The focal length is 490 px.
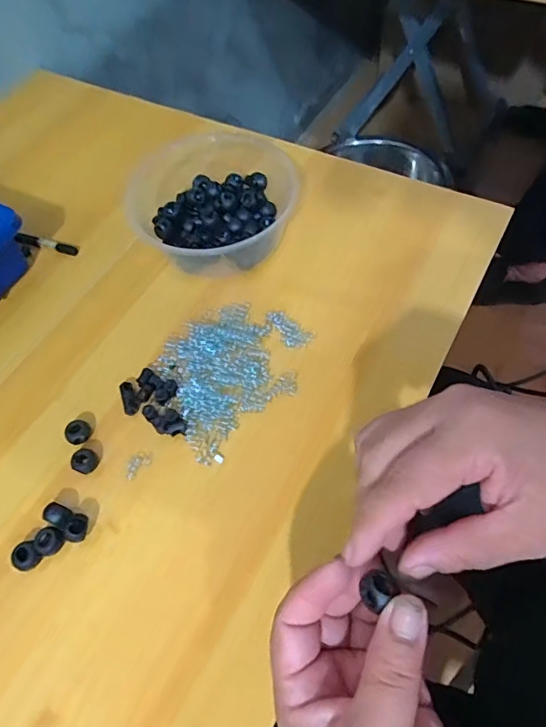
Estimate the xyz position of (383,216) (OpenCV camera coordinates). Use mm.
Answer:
(100, -134, 449)

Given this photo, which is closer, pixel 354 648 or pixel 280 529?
pixel 354 648

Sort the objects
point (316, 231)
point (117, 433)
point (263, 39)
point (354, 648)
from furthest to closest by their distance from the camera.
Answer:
point (263, 39), point (316, 231), point (117, 433), point (354, 648)

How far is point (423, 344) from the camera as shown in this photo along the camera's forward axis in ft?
1.267

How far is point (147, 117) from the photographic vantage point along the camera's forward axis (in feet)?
1.728

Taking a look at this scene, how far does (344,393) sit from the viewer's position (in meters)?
0.363

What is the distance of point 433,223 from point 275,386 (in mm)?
217

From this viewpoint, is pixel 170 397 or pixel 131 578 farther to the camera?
pixel 170 397

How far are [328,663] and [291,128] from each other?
1.170 m

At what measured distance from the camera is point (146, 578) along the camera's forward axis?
1.017 feet

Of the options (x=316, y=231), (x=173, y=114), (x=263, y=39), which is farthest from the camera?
(x=263, y=39)

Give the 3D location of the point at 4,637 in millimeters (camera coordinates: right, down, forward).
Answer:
(-163, 167, 301)

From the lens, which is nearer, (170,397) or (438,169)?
(170,397)

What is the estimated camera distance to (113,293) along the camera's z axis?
419 mm

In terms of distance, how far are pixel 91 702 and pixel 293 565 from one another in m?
0.136

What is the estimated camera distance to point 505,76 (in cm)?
118.4

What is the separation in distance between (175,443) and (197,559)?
0.264 feet

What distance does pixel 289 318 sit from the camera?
400 mm

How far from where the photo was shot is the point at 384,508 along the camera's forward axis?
0.202 meters

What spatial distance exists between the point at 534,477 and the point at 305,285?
26.0cm

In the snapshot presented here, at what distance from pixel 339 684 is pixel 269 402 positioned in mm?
185

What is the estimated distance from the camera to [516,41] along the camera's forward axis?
1.095m

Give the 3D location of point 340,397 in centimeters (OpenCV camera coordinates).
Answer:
(4.9, 2.5, 36.1)
